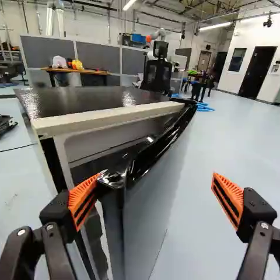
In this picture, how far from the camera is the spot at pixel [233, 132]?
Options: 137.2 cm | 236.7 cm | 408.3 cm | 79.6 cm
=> 236.7 cm
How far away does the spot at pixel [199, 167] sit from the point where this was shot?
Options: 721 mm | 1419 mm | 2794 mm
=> 1419 mm
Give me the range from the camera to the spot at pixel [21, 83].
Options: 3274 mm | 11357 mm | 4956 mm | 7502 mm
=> 4956 mm
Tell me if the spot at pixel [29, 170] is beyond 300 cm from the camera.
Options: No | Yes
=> No
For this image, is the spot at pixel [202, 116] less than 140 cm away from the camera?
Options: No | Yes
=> No
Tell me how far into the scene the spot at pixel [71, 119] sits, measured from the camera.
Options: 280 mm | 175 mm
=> 280 mm
